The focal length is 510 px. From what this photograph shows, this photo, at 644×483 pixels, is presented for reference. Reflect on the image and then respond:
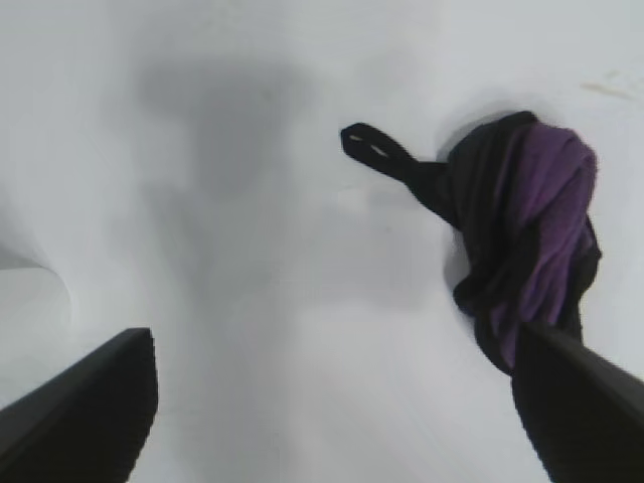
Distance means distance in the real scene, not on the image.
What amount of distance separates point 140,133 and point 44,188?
81 mm

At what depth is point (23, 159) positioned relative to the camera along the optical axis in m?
0.341

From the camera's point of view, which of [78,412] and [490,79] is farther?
[490,79]

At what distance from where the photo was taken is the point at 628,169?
0.764 ft

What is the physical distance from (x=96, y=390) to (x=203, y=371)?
22.2cm

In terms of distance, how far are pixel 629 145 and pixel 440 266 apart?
0.327 feet

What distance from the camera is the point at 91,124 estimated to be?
1.060 feet

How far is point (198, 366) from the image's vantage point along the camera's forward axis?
1.010ft

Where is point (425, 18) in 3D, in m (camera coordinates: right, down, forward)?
(0.049, -0.105, 0.257)

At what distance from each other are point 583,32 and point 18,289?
13.61 inches

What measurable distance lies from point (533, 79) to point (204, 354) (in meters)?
0.230

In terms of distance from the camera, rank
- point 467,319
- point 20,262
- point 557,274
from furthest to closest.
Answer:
point 20,262 > point 467,319 > point 557,274

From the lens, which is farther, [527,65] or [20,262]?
[20,262]

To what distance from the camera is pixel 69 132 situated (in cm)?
32.8

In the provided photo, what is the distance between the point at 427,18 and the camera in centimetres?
25.7

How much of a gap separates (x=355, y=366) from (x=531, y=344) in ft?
0.575

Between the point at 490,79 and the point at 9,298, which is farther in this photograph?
the point at 9,298

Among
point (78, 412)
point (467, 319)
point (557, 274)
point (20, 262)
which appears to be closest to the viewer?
point (78, 412)

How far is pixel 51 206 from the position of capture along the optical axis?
336 mm

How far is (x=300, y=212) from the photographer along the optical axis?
0.283 meters

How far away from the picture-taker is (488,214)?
0.225 meters

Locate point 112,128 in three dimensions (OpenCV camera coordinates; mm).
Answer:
(-131, -63, 319)

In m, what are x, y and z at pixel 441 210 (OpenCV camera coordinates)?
(0.057, -0.010, 0.253)
